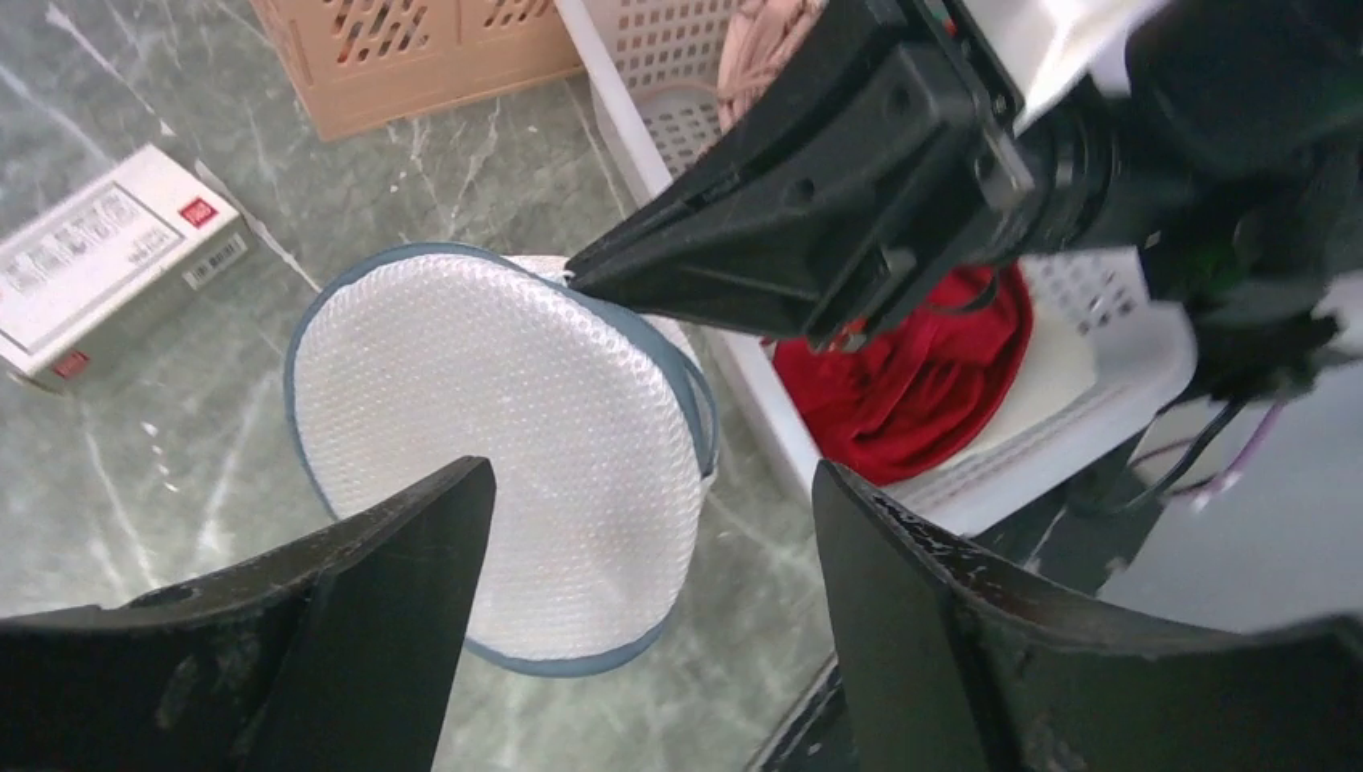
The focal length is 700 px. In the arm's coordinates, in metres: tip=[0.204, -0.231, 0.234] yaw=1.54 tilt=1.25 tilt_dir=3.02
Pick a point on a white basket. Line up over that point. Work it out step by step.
White basket: pixel (650, 41)
Spot straight below the gripper: (588, 528)
Offset right in the picture: about 0.032 m
Offset up in the picture: about 0.305 m
Picture right, in the arm's axes = (cos(yaw), sin(yaw)) = (cos(1.54), sin(1.54)) = (0.031, 1.000)
Picture up, in the arm's axes = (-sin(yaw), cos(yaw)) = (-1.000, 0.031)
Move = offset right * picture right + offset up * picture up = 0.032 * (0.031, 1.000) + 0.305 * (-1.000, 0.031) = (-0.304, 0.041) m
Goal = tip + move = (0.204, -0.231) + (-0.304, 0.041) = (-0.100, -0.190) m
Length of the move = sqrt((-0.304)^2 + 0.041^2) = 0.307 m
Lined up before moving (within 0.02 m)? 0.307 >= 0.02, so no
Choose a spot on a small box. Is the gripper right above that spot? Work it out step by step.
Small box: pixel (111, 261)
Spot straight below the gripper: (588, 528)
Offset right in the picture: about -0.208 m
Offset up in the picture: about 0.122 m
Picture right, in the arm's axes = (cos(yaw), sin(yaw)) = (cos(1.54), sin(1.54)) = (0.031, 1.000)
Picture up, in the arm's axes = (-sin(yaw), cos(yaw)) = (-1.000, 0.031)
Move = offset right * picture right + offset up * picture up = -0.208 * (0.031, 1.000) + 0.122 * (-1.000, 0.031) = (-0.128, -0.204) m
Goal = tip + move = (0.204, -0.231) + (-0.128, -0.204) = (0.076, -0.435) m
Length of the move = sqrt((-0.128)^2 + (-0.204)^2) = 0.241 m
Lined up (within 0.02 m)? 0.241 >= 0.02, so no
